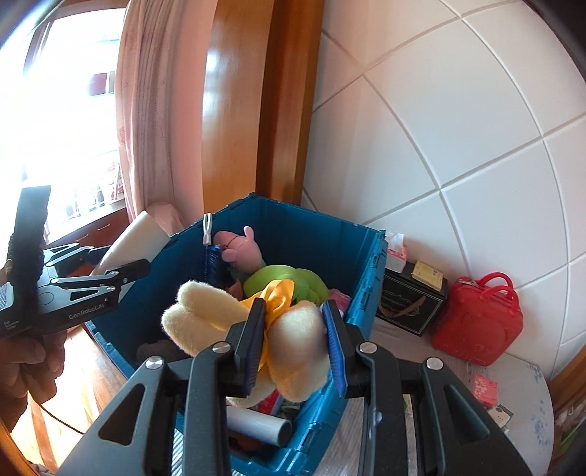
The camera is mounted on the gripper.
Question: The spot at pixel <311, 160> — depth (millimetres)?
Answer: 739 mm

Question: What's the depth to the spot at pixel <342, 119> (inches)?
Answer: 24.2 in

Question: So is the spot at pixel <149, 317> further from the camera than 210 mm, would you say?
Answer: yes

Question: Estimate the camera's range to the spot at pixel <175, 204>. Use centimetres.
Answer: 138.4 cm

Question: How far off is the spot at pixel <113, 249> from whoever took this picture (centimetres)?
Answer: 18.1 cm

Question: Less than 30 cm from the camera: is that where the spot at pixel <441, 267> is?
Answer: no

